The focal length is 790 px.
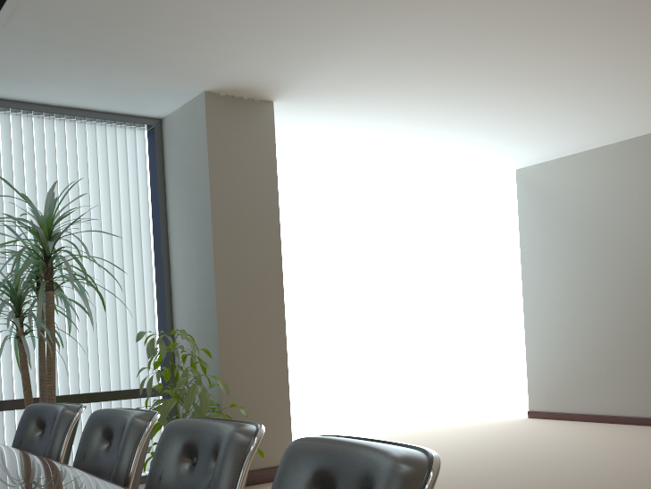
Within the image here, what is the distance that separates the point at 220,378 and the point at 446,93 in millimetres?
2941

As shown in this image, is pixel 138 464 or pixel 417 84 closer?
pixel 138 464

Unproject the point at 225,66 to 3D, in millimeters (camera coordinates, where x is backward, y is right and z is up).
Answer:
(-5736, -690, 1225)

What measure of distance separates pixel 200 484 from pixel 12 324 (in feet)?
12.4

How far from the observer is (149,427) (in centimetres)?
299

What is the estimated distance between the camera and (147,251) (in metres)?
6.82

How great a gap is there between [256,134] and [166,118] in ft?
2.95

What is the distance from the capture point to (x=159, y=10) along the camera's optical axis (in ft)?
15.7

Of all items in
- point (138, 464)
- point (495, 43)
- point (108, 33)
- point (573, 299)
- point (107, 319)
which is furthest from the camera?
point (573, 299)

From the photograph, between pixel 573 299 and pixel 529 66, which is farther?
pixel 573 299

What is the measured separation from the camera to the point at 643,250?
8123mm

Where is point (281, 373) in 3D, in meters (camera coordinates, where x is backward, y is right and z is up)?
(-6.29, -0.35, -1.03)

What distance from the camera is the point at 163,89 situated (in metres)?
6.19

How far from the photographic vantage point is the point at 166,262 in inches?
267

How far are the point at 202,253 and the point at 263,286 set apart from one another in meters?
0.54

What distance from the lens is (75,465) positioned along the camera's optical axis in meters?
3.36

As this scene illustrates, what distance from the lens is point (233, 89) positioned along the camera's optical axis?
20.5 ft

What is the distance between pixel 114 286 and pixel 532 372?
203 inches

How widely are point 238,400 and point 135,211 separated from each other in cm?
189

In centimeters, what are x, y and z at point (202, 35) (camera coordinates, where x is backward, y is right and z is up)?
(-517, -76, 129)

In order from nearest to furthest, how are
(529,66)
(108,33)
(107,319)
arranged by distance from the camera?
(108,33)
(529,66)
(107,319)

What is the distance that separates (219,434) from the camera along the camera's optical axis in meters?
2.46

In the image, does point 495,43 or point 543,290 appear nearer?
point 495,43
